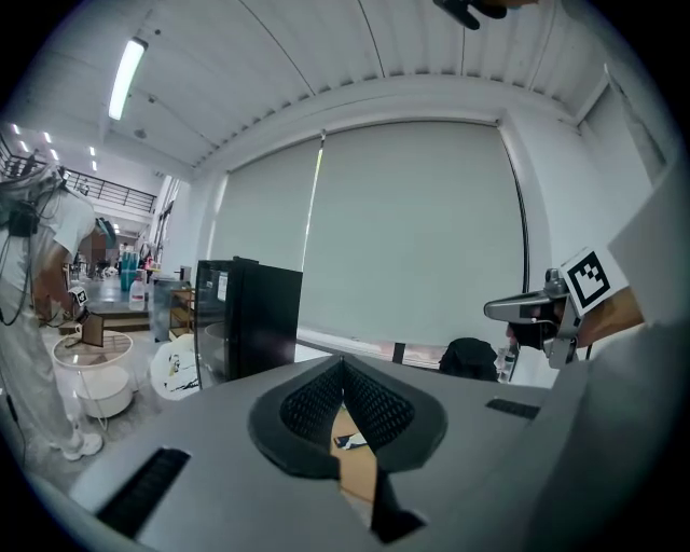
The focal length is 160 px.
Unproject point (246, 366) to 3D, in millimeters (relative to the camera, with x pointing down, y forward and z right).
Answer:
(339, 527, -365)

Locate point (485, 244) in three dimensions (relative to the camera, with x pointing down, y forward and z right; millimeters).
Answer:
(-232, 897, 991)

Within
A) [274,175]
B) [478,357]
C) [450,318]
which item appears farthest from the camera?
[274,175]

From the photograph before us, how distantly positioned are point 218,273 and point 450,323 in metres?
1.313

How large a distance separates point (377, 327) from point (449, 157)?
143.9 cm

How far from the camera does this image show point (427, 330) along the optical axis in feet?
3.295

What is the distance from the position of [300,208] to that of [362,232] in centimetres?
65.8

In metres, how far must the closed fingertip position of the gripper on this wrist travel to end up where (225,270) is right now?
0.581

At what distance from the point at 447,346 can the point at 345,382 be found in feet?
3.848

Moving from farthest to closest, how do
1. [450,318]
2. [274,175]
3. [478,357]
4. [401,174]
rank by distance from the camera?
[274,175]
[401,174]
[450,318]
[478,357]

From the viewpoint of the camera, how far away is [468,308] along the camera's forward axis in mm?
924

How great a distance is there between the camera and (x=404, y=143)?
110.7cm

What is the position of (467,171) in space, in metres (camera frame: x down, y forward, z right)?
(-0.813, 0.934, 0.962)

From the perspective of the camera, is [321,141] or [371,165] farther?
[321,141]

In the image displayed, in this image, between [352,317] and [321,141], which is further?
[321,141]

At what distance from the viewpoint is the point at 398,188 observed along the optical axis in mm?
1114

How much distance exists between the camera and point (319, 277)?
1274 millimetres

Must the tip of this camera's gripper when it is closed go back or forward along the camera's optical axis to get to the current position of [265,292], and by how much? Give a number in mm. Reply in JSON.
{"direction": "forward", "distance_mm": 503}

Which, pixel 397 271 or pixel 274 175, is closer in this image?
pixel 397 271

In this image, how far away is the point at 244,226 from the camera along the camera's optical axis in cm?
170.2

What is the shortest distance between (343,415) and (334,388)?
0.683 meters

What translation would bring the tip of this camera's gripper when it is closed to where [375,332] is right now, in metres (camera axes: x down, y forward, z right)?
(0.336, 0.996, 0.231)

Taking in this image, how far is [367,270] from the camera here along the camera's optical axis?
1156 millimetres

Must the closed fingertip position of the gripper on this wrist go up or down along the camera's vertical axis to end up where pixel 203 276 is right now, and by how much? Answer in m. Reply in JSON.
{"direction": "up", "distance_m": 0.059}

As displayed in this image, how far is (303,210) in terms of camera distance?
55.01 inches

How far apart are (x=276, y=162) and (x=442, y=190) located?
1.792 m

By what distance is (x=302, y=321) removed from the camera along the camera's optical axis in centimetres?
129.2
